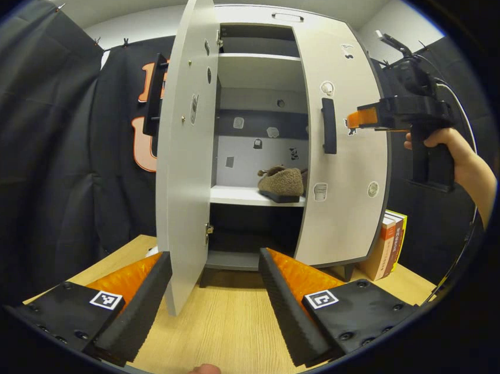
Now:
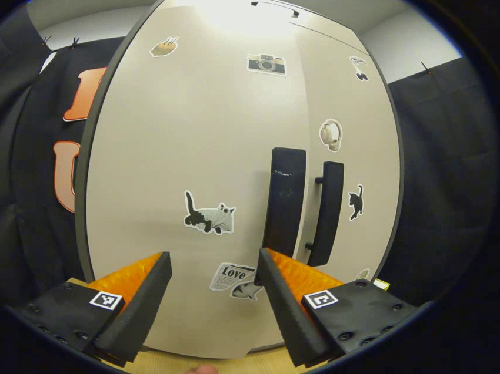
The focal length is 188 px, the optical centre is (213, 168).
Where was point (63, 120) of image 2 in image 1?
[138, 101]
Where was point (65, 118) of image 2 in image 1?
[139, 100]
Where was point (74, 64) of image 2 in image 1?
[133, 60]
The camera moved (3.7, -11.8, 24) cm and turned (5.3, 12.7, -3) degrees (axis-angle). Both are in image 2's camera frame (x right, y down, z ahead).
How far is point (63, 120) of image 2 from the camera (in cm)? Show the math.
In image 1: (138, 101)
Lens distortion: too large to triangulate
Estimated depth ≈ 53.6 cm
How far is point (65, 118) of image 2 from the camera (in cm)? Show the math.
In image 1: (139, 100)
Lens distortion: too large to triangulate
Estimated depth ≈ 53.5 cm
